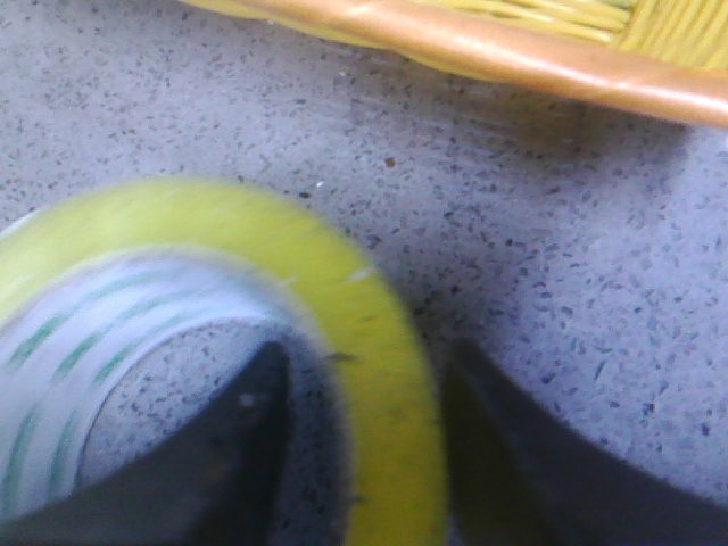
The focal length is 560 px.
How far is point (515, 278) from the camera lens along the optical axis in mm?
144

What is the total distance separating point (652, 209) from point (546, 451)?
96 millimetres

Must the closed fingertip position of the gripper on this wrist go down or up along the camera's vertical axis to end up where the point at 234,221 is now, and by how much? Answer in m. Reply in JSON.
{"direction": "up", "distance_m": 0.038}

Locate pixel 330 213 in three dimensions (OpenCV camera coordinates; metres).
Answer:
(-0.010, -0.010, 0.156)

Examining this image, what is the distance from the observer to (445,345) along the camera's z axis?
0.140 metres

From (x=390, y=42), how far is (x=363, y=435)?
0.220ft

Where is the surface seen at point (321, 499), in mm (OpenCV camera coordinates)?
(-10, 58, 130)

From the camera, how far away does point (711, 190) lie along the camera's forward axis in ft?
0.479

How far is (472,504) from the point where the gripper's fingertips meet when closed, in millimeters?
29

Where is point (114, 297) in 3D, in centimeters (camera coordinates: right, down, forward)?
(-5.5, 1.0, 12.4)

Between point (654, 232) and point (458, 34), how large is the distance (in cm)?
8.2

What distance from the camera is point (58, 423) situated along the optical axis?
0.140m

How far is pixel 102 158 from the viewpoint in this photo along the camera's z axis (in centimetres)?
17.3

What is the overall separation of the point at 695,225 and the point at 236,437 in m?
0.125

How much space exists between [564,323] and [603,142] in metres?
0.052

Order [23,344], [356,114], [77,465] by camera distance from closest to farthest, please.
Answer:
[23,344] < [77,465] < [356,114]

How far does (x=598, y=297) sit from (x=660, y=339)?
0.054 feet

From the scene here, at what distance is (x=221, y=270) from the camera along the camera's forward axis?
109 millimetres

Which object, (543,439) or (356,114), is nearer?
(543,439)

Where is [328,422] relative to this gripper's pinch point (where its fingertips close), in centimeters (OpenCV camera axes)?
(-0.8, 0.9, 2.0)

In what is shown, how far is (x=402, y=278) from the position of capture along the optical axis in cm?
14.7

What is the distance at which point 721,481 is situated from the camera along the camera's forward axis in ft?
0.402

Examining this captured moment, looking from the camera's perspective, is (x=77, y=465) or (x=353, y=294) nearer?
(x=353, y=294)

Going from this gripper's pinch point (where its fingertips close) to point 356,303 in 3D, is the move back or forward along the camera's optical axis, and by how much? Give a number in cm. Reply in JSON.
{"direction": "back", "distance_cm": 2.1}

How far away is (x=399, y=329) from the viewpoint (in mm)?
94

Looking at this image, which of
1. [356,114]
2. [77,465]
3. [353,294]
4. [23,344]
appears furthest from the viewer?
[356,114]

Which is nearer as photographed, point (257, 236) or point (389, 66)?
point (257, 236)
